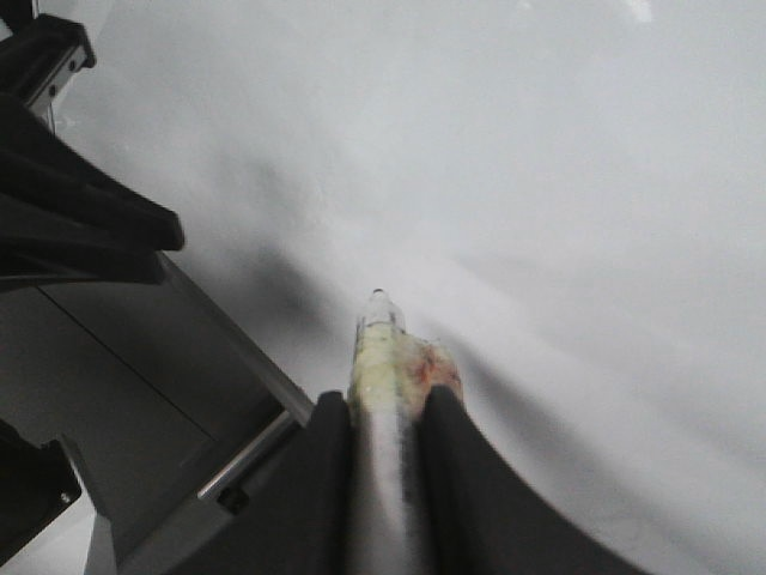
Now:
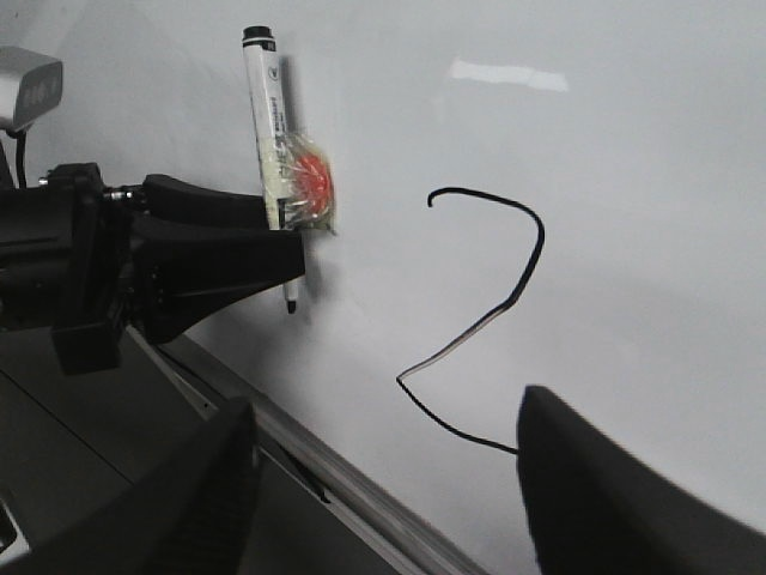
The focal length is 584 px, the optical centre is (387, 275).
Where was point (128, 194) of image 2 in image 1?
moved
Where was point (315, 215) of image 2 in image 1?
moved
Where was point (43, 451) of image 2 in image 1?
[114, 390]
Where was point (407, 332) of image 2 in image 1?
hidden
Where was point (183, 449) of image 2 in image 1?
on the gripper
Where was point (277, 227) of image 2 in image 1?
moved
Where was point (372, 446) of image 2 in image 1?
hidden
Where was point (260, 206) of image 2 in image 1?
moved
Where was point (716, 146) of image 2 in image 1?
out of view
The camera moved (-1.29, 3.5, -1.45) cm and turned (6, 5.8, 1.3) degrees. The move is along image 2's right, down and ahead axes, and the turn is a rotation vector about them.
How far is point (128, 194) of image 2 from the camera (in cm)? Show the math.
Same point in image 1: it moved, so can't triangulate
Depth ~ 28.1 cm
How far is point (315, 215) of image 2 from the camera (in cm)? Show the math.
Same point in image 1: it moved, so can't triangulate
Depth ~ 29.0 cm
